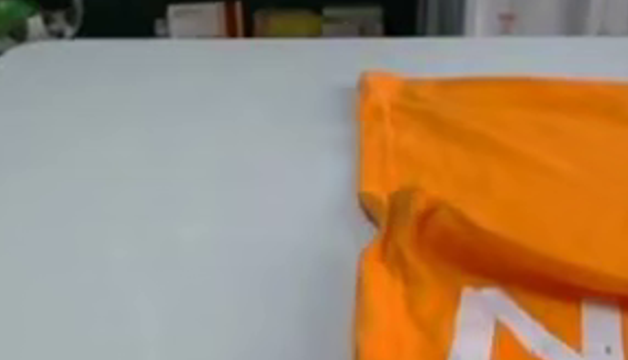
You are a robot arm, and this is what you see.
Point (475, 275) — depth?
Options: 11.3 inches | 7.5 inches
11.3 inches
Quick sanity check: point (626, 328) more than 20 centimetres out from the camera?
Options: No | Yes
Yes
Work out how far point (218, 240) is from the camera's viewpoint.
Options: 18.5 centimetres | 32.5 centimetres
32.5 centimetres
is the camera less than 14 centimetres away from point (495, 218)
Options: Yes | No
No
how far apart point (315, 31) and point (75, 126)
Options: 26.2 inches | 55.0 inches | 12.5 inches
55.0 inches
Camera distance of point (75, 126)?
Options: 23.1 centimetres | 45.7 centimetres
45.7 centimetres
